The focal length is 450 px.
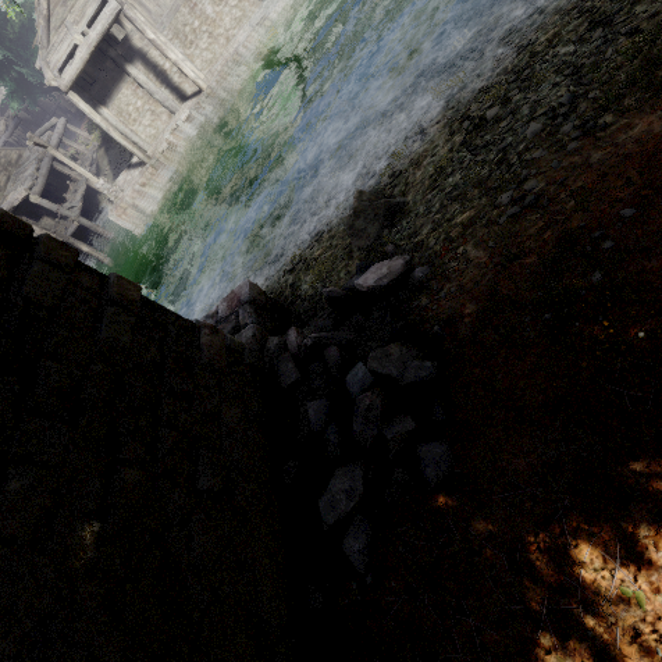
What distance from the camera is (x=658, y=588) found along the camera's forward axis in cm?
305

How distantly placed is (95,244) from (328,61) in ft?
63.5

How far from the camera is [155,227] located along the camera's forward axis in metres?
22.7

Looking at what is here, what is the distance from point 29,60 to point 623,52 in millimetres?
47188

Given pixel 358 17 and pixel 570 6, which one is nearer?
pixel 570 6

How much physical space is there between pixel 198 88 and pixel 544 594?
1029 inches

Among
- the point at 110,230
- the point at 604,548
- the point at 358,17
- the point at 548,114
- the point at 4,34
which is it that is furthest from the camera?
the point at 4,34

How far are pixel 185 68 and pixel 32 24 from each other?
26.2 m

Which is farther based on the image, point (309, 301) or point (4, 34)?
point (4, 34)

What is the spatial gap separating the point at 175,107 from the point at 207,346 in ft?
74.8

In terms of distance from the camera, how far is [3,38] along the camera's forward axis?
3551cm

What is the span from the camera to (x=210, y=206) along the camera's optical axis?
18.5 m

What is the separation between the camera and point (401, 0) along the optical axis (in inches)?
570

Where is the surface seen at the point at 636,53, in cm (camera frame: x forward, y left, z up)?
(572, -378, 345)

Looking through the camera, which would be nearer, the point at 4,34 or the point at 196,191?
the point at 196,191

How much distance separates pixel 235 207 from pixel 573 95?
1246cm

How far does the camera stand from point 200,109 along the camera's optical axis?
71.9 ft

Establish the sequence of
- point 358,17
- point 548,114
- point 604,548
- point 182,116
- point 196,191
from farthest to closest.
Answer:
point 182,116 > point 196,191 > point 358,17 > point 548,114 > point 604,548

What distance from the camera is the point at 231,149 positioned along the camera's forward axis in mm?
19668

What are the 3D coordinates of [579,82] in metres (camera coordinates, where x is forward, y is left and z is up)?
(6.26, -3.38, 3.40)

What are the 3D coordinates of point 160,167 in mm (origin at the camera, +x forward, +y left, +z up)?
(22780, 8892, 8495)

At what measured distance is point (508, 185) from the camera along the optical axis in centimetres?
612

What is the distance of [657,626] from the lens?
9.78 ft
